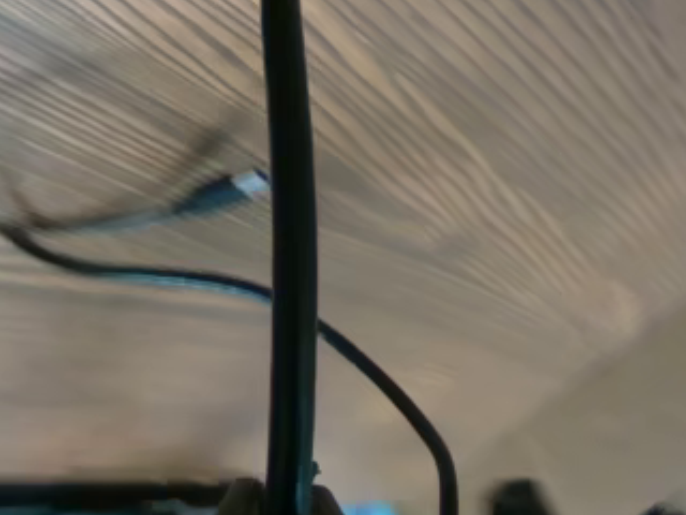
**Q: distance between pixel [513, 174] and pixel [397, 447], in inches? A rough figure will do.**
17

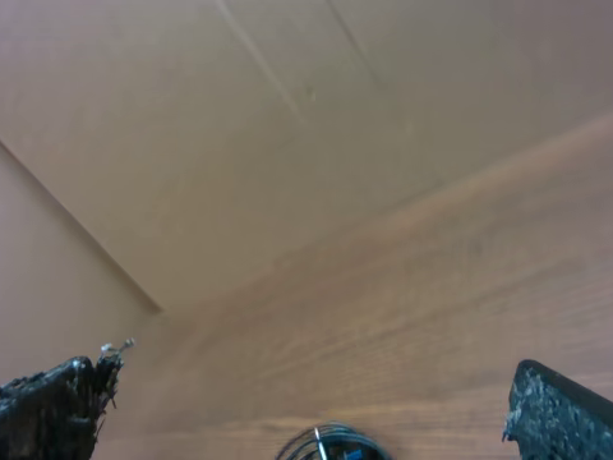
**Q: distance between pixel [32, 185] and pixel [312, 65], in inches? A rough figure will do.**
33

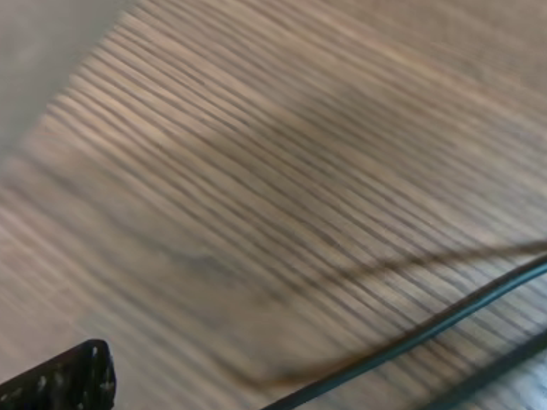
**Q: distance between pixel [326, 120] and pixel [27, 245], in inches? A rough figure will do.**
5

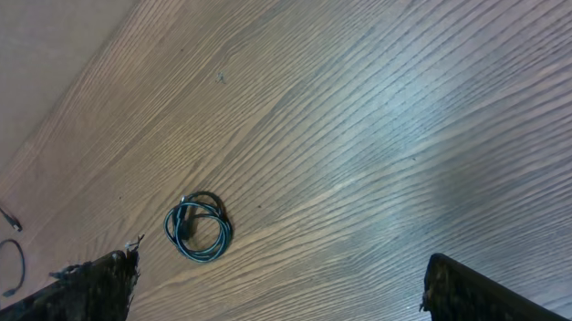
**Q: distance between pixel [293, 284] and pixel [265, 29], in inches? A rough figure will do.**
12

